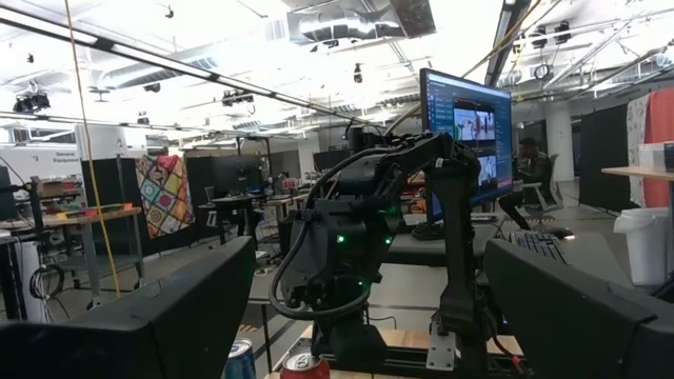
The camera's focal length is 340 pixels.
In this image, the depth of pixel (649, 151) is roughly 247.5 centimetres.
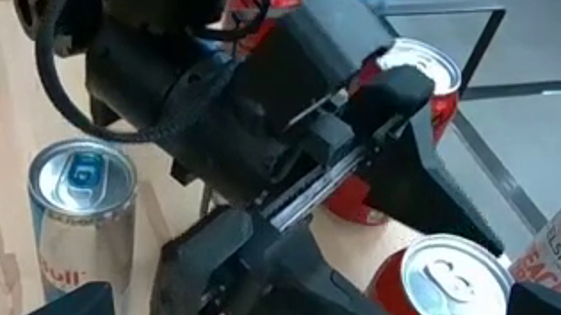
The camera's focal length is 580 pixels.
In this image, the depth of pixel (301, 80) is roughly 22.2 centimetres.
